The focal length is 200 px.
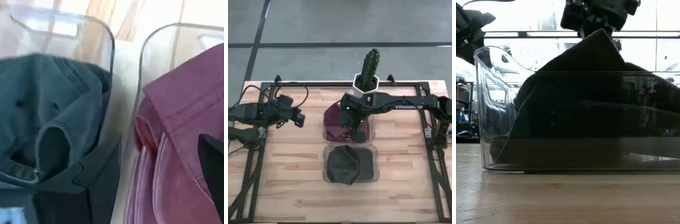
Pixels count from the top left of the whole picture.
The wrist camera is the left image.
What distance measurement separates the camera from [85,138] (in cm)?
16.1

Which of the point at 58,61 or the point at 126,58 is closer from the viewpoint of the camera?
the point at 58,61

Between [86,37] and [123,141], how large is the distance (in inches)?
6.44

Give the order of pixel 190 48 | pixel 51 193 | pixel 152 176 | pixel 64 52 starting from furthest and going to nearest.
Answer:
pixel 64 52 > pixel 190 48 > pixel 152 176 > pixel 51 193

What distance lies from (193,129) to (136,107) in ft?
0.434

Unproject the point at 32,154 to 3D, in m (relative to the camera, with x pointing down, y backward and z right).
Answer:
(0.049, -0.250, -0.090)

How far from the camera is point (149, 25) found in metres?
0.288

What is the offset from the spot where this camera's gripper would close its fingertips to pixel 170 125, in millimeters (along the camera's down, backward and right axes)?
(-9, -34, 13)

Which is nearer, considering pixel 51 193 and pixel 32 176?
pixel 51 193

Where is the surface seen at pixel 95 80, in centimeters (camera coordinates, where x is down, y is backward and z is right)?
(-2.8, -18.4, -1.4)

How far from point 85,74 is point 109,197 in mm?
136

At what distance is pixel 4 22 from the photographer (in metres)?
0.349

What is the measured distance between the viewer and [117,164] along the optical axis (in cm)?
9.4

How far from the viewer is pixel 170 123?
140mm

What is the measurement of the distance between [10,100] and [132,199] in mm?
164

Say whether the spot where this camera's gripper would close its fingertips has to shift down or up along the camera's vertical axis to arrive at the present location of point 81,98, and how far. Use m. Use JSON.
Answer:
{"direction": "up", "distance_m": 0.029}

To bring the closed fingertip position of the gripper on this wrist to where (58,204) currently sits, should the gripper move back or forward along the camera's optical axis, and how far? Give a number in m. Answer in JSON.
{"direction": "back", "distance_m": 0.063}

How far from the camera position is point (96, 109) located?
0.552 feet

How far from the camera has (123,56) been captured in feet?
0.947

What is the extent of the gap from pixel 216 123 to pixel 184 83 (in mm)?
39

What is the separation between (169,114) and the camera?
14.0 centimetres

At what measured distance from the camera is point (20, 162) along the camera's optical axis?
246 mm

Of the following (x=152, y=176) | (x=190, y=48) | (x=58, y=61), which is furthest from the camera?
(x=190, y=48)

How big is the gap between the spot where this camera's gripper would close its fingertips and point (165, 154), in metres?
0.049

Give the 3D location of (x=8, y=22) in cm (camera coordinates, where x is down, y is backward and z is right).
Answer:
(-14.2, -34.7, -16.1)

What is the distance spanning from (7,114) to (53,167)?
8.3cm

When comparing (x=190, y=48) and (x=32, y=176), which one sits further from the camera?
(x=190, y=48)
